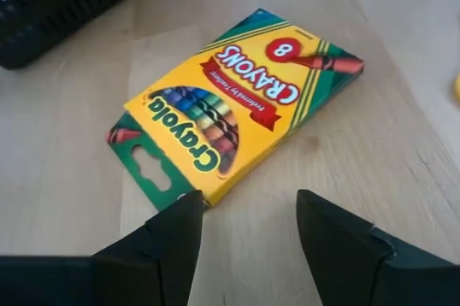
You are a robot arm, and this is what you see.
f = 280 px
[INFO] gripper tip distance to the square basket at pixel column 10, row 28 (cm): 20
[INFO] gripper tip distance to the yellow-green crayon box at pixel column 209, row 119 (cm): 4
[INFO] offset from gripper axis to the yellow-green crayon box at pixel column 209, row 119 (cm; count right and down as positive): (-2, -3)
